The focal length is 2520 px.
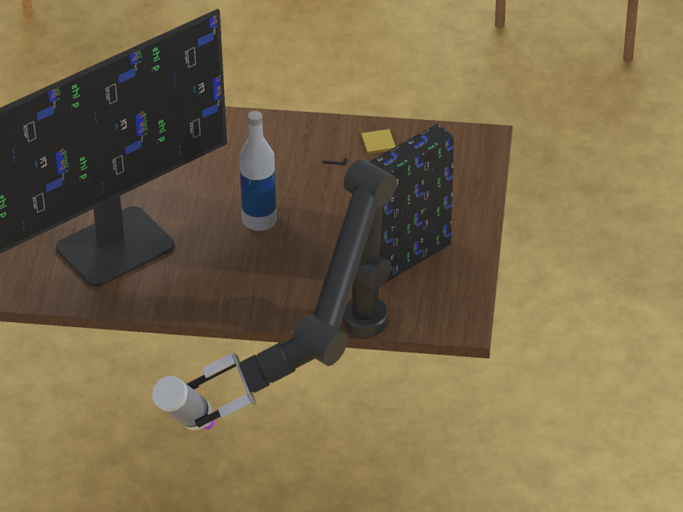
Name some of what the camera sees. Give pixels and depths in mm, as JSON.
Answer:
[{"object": "tile", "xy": [378, 141], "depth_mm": 5742}, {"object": "bottle", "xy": [181, 402], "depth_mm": 4816}]

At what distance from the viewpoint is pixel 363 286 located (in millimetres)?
5222

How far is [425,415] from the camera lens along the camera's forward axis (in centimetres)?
601.0

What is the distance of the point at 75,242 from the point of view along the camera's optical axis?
5505 mm

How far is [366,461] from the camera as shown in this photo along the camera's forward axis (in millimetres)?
5906

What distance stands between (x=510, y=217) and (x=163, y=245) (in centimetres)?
130.7

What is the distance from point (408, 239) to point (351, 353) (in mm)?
832

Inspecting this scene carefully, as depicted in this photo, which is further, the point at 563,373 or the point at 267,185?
the point at 563,373

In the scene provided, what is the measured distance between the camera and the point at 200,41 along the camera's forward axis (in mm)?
5294

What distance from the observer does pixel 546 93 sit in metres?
6.864

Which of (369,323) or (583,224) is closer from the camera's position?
(369,323)

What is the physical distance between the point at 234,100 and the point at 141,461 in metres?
1.317

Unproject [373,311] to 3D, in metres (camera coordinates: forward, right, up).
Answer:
(5.281, 0.068, -0.117)

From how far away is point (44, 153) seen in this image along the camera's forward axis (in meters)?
5.198

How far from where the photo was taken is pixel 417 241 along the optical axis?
17.754ft

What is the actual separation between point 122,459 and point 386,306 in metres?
0.930

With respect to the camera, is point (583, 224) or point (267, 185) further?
point (583, 224)

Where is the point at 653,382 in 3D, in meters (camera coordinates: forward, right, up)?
(6.080, 0.752, -0.306)
